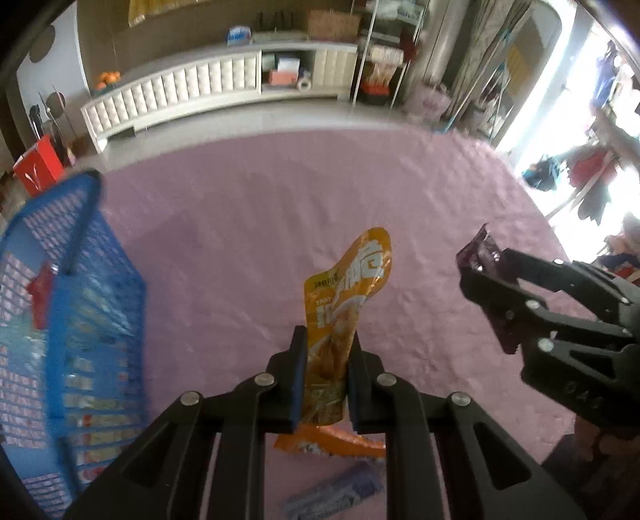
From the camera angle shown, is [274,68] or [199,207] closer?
[199,207]

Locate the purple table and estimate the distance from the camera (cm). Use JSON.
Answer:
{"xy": [240, 223], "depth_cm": 24.0}

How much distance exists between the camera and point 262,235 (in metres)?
0.24

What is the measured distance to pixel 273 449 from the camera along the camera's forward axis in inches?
5.73

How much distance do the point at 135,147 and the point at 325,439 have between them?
1557 millimetres

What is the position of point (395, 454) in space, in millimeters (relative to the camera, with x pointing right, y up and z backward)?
(18, -47, -47)

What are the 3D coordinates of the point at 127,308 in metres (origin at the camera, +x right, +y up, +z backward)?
(-0.155, -0.032, -0.147)

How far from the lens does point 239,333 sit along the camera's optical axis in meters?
0.19

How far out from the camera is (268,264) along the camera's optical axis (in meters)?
0.22

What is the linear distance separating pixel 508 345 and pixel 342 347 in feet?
0.37

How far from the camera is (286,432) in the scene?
0.209 ft

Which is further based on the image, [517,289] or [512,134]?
[512,134]

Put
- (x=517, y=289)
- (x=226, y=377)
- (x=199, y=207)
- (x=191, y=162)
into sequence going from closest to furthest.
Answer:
(x=517, y=289) → (x=226, y=377) → (x=199, y=207) → (x=191, y=162)

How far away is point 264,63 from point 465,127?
59.13 inches

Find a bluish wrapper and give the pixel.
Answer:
(335, 496)

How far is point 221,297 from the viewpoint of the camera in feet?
0.66

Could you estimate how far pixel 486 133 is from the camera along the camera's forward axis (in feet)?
5.11

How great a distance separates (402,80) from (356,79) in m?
0.33

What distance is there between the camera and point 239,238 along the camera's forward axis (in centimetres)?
23.1
